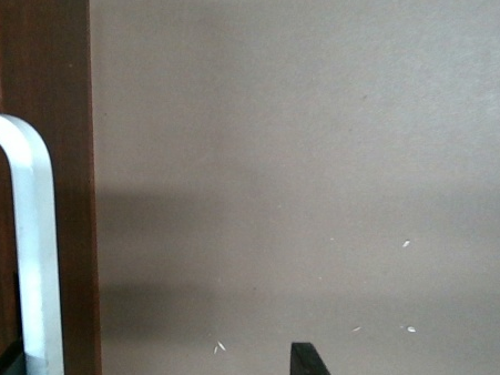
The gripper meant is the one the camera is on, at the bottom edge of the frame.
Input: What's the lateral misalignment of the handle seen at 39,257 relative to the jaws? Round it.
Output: left 3 cm
